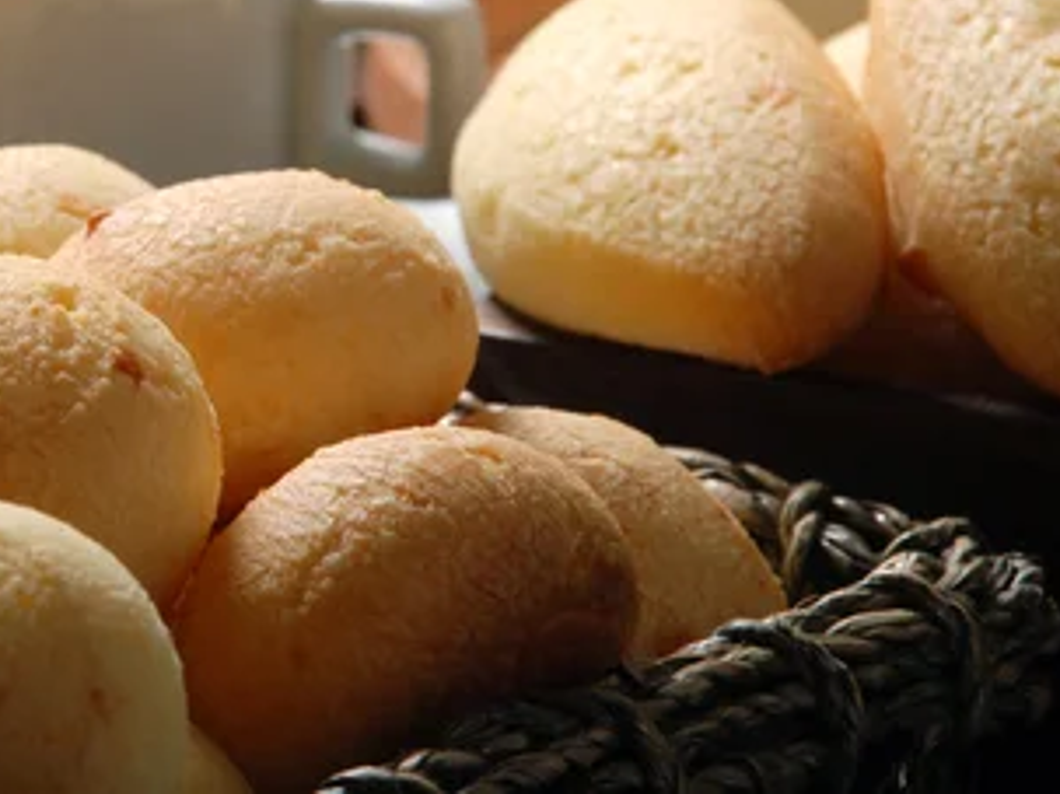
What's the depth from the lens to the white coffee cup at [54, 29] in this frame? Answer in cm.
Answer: 48.8
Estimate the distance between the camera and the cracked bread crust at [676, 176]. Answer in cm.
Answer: 43.7
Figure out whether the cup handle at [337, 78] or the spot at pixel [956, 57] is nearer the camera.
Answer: spot at pixel [956, 57]
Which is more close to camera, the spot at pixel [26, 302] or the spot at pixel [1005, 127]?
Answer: spot at pixel [26, 302]
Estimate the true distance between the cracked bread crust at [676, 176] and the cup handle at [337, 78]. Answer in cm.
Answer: 7.7
